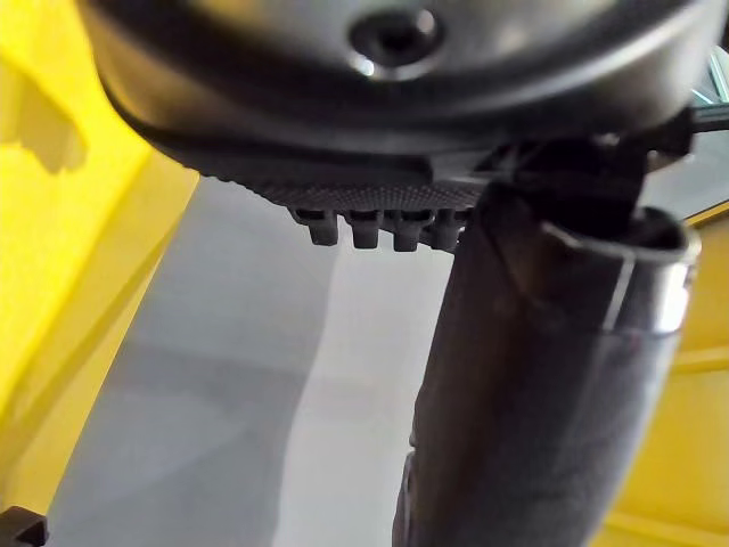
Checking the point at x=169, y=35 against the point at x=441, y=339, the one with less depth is the point at x=169, y=35.
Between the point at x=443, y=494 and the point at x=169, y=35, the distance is nine centimetres.
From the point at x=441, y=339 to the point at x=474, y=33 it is five centimetres.
